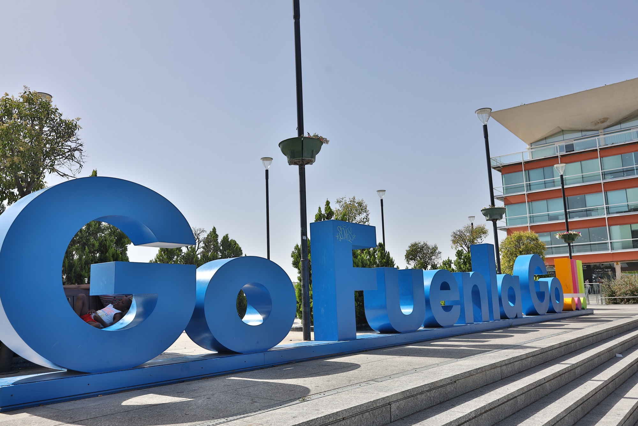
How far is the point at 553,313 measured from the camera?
1611cm

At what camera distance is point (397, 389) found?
460 centimetres

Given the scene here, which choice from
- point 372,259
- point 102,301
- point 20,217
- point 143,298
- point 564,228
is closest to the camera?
point 20,217

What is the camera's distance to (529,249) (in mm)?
35812

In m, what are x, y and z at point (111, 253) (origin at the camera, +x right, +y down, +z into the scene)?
(-6.17, 1.19, 14.23)

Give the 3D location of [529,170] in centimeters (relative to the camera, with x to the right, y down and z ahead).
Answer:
(2112, -429, 4812)

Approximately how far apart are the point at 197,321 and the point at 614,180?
4673 cm

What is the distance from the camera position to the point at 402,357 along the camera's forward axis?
7.42 m

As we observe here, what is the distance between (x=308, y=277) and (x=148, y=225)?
4.11 metres

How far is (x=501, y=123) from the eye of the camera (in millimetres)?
55719

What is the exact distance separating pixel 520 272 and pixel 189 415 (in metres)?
12.8

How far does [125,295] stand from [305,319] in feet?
16.2

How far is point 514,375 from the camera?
21.4ft

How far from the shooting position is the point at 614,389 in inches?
305

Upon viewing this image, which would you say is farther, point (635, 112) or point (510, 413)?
point (635, 112)

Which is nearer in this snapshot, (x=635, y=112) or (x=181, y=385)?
(x=181, y=385)

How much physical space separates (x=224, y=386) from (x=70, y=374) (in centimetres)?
165

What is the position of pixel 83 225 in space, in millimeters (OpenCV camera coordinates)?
(-2630, 139, 5344)

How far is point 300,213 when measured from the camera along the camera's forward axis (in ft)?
30.8

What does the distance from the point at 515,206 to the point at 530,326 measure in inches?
1537

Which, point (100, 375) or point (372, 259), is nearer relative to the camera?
point (100, 375)

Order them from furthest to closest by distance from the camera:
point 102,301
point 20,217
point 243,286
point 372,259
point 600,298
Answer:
point 600,298 > point 372,259 > point 102,301 > point 243,286 > point 20,217

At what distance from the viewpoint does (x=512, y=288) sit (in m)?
14.0
